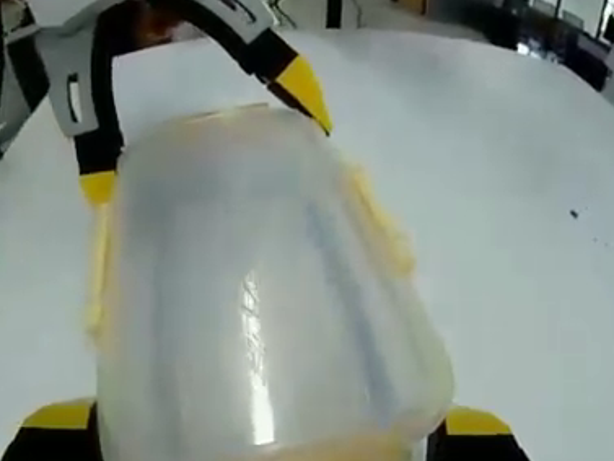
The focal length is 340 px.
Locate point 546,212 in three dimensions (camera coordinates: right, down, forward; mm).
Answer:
(216, -20, 256)

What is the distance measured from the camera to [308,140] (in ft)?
0.516

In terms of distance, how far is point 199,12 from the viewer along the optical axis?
0.147 meters

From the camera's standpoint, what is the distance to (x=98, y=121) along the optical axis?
0.149m

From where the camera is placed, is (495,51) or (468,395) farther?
(495,51)

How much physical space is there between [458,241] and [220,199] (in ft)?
0.561

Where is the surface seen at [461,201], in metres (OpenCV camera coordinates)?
(0.123, -0.024, 0.254)

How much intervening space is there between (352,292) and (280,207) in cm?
4.1

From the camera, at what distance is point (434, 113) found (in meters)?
0.352

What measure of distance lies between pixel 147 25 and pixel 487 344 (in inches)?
10.64

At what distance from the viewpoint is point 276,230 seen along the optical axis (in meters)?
0.116

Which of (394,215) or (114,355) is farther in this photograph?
(394,215)

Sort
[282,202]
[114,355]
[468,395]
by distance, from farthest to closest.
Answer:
[468,395], [282,202], [114,355]

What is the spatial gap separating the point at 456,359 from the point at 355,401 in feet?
0.370

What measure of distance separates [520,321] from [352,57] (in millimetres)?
414

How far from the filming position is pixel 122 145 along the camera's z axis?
165 mm

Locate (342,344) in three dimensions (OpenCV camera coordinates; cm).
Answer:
(1.0, 3.1, 9.2)

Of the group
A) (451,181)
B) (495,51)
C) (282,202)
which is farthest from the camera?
(495,51)

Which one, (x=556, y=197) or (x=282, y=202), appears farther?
(x=556, y=197)

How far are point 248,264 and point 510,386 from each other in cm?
16.2

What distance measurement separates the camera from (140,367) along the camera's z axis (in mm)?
86

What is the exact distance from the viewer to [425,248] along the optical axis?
21.9 centimetres

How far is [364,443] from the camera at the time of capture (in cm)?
7.8
